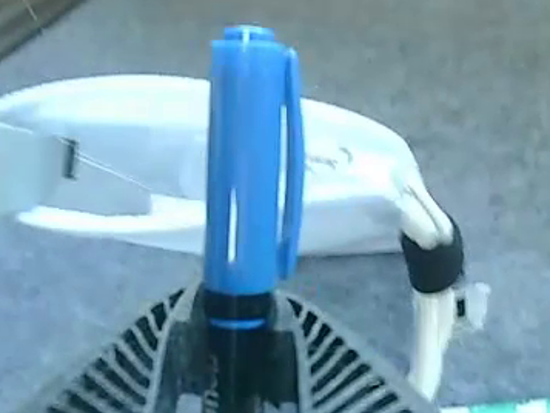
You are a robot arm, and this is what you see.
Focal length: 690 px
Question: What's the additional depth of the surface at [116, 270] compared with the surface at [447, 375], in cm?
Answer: The surface at [116, 270] is farther by 10.7 centimetres.

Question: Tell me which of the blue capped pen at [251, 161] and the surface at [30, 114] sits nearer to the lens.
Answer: The blue capped pen at [251, 161] sits closer.

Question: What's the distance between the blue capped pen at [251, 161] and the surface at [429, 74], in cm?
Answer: ~35.1 centimetres

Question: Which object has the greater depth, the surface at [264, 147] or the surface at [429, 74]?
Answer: My answer is the surface at [429, 74].

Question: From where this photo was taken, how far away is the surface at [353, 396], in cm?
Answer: 10.1 centimetres.

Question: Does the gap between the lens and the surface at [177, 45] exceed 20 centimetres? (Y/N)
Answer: Y

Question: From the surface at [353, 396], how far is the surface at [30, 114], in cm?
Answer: Best guess: 14.0 centimetres.

